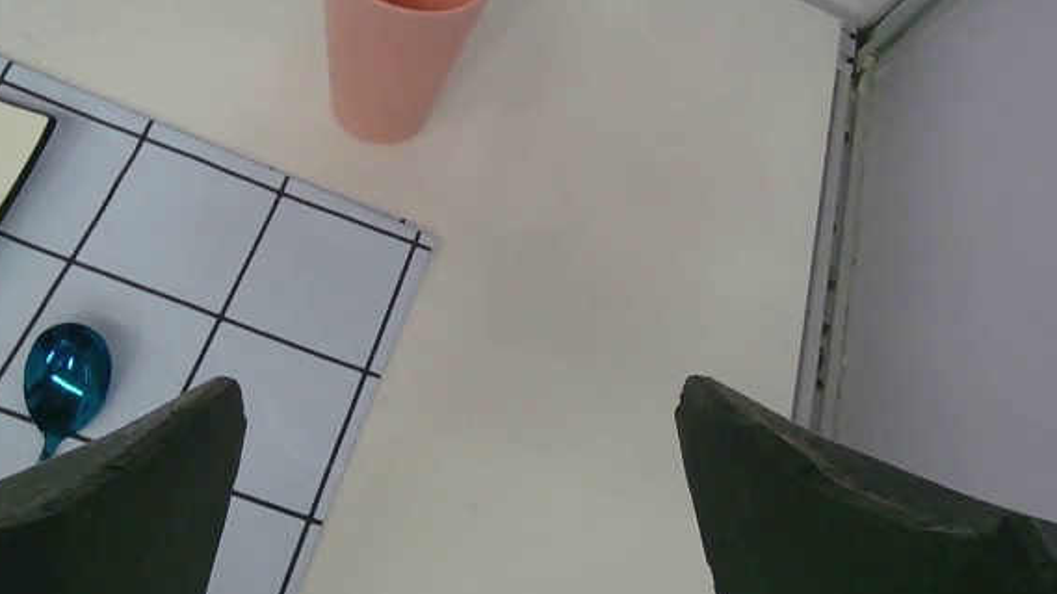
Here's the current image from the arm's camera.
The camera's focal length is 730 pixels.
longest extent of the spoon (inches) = 2.1
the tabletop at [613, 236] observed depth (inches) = 18.5
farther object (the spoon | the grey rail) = grey rail
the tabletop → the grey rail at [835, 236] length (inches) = 7.7
